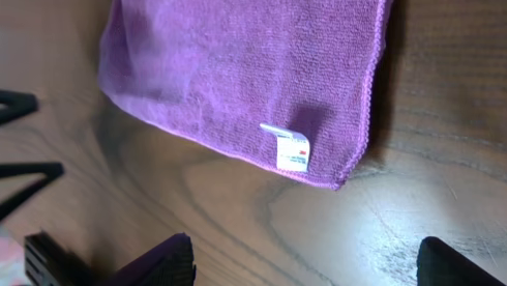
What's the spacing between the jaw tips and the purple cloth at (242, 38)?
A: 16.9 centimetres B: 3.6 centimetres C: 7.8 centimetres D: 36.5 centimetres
A
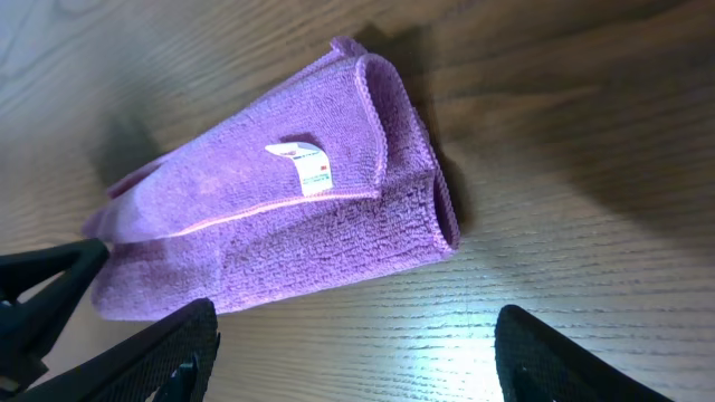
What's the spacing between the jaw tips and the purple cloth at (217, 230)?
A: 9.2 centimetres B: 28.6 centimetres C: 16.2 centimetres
C
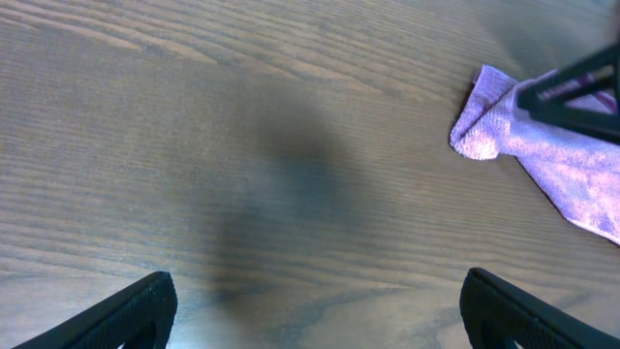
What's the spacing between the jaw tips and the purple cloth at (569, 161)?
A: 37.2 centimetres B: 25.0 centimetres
A
